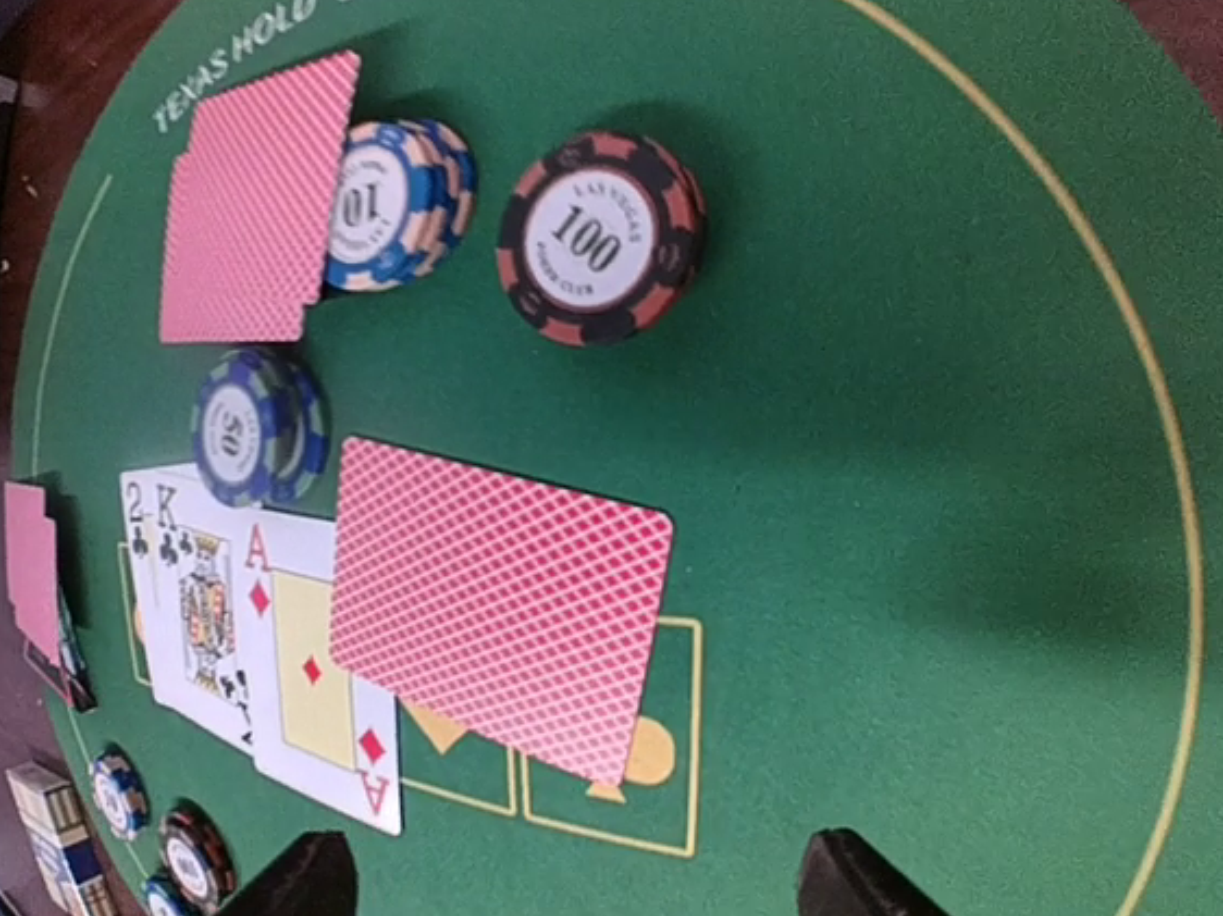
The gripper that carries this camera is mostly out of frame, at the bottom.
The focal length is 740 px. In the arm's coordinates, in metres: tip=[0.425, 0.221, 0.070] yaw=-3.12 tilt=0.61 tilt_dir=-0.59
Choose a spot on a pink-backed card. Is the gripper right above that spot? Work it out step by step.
Pink-backed card: at (499, 597)
Going straight down, the gripper lands at: (718, 732)
Gap right in the image ~ -0.051 m
Gap up in the image ~ 0.024 m
Image right, in the arm's axes = (cos(yaw), sin(yaw)) = (cos(-3.12), sin(-3.12)) = (-1.000, -0.022)
Image up, in the arm's axes = (-sin(yaw), cos(yaw)) = (0.022, -1.000)
Move = gap right * image right + gap up * image up = -0.051 * (-1.000, -0.022) + 0.024 * (0.022, -1.000) = (0.052, -0.023) m
Goal = tip + move = (0.425, 0.221) + (0.052, -0.023) = (0.477, 0.198) m
Length of the move = sqrt(0.052**2 + (-0.023)**2) = 0.057 m
Lined up (within 0.02 m)? 0.057 >= 0.02, so no
